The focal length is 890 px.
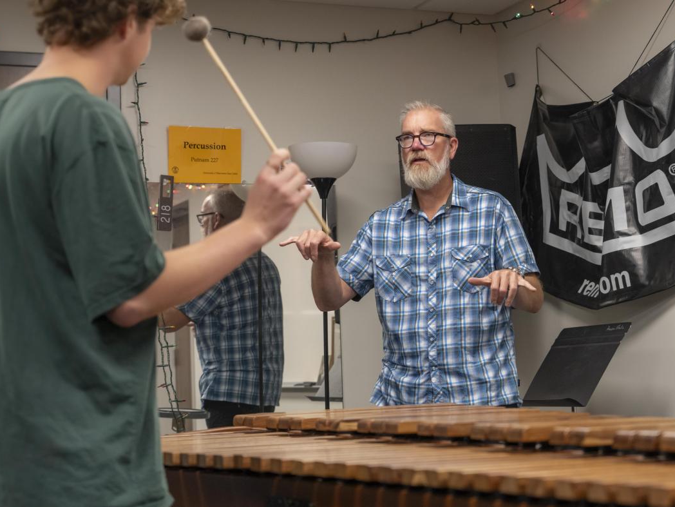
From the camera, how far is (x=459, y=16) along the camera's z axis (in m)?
5.09

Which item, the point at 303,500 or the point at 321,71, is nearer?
the point at 303,500

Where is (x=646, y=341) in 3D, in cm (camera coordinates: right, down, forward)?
(139, 39, 399)

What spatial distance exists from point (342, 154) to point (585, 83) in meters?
1.27

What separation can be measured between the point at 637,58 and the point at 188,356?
2474 millimetres

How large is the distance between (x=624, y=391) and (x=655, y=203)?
0.93 meters

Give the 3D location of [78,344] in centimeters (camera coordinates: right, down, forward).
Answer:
(-33, 12, 114)

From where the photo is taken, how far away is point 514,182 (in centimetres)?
451

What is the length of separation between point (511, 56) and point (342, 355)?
1.93 m

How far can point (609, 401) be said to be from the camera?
418 centimetres

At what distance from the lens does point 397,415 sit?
6.55 ft

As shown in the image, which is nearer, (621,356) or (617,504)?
(617,504)

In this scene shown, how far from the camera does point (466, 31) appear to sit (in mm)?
5102

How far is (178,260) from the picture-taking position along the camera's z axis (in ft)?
3.93

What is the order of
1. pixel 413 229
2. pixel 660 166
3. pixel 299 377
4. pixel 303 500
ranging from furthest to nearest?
pixel 299 377
pixel 660 166
pixel 413 229
pixel 303 500

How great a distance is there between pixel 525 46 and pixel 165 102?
197 centimetres

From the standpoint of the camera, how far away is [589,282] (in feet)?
13.6

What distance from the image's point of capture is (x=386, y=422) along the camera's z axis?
186 centimetres

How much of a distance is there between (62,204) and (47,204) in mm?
35

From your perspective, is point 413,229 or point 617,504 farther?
point 413,229

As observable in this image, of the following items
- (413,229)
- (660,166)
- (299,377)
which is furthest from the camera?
(299,377)

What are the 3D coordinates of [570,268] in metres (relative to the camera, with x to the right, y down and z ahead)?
(1.12, 0.07, 4.27)

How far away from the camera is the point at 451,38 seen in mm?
5075
